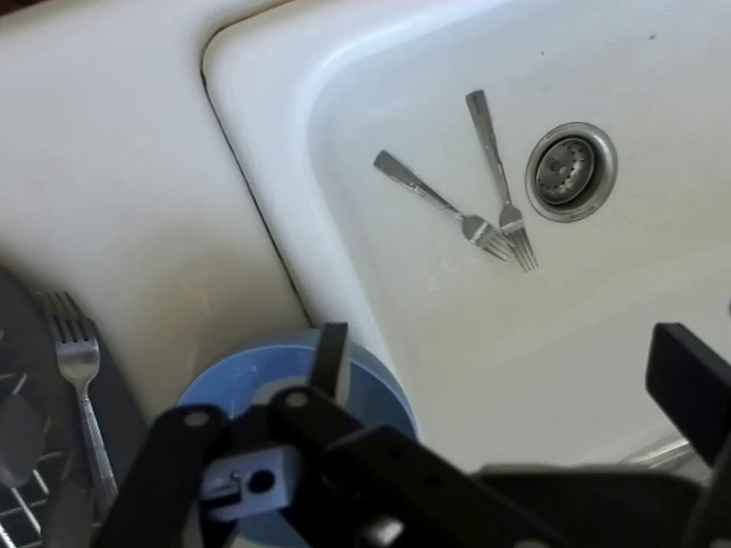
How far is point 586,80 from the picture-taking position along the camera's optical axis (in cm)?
59.1

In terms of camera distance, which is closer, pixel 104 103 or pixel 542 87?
pixel 104 103

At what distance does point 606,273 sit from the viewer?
0.656m

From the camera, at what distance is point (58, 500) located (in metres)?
0.387

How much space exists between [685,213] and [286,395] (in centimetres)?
67.3

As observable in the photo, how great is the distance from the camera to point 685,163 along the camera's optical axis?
0.633 metres

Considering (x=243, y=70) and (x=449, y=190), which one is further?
(x=449, y=190)

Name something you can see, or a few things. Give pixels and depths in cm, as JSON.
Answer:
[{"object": "counter", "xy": [81, 145], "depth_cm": 36.9}, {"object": "sink", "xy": [650, 252], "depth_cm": 65.7}, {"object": "blue bowl", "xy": [233, 376], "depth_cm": 38.1}, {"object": "drain", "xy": [572, 171], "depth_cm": 62.2}, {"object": "fork", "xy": [78, 361], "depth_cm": 38.7}]

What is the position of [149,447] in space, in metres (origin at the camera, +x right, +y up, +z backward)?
(-0.038, -0.031, -0.102)

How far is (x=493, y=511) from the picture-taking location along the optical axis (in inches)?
2.91

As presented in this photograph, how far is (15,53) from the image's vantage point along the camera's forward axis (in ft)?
1.155

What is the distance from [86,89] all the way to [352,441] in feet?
1.142

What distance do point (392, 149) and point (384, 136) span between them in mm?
16

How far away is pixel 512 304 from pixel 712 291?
0.862 feet

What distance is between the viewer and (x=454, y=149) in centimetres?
58.9

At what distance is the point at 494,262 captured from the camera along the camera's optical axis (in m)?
0.632

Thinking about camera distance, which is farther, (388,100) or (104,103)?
(388,100)

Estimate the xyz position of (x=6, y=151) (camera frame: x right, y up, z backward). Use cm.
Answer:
(-22.5, 7.7, -36.4)
